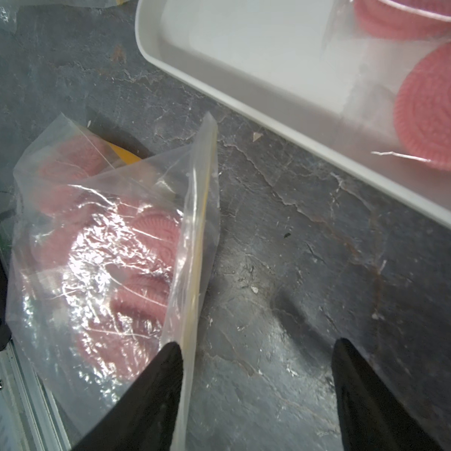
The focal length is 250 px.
How far to the side of the end effector does the white tray at column 242, row 49 lie? Tell me briefly. It's 7 mm left.
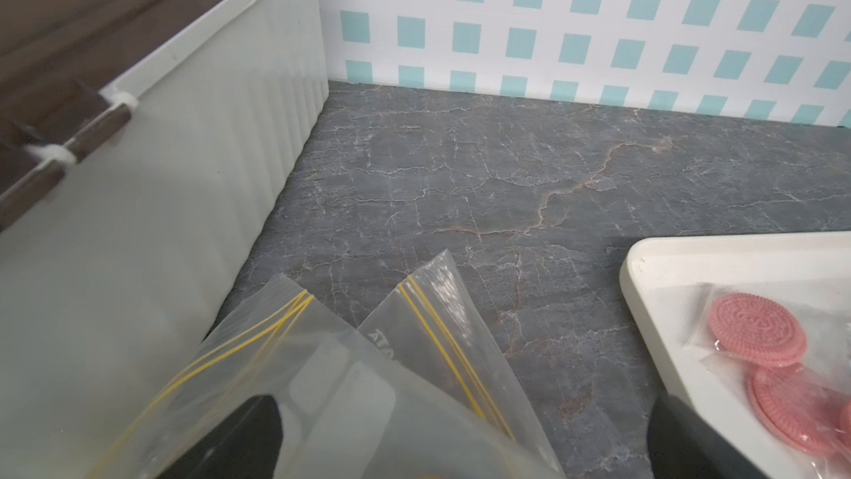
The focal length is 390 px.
How far to the side of the end effector does the white tray at column 821, row 270 lie? Tell me briefly. It's 249 mm right.
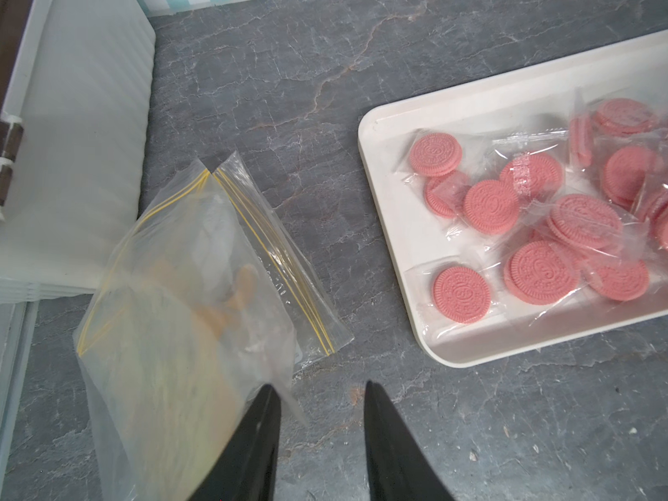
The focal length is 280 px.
How far to the side of the end effector does the white tray at column 486, row 105 lie? Tell me briefly. It's 166 mm right.
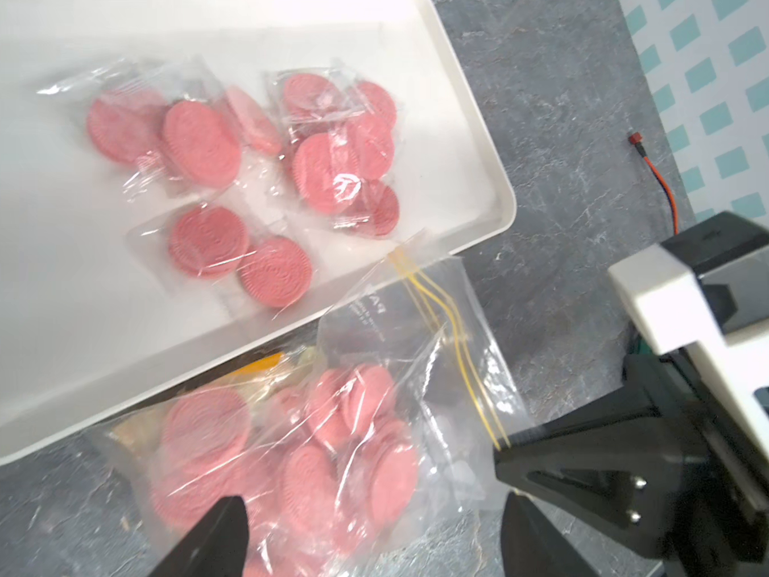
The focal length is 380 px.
How far to the side of the end effector does the white tray at column 21, row 328 lie? Tell me briefly. It's 176 mm left.
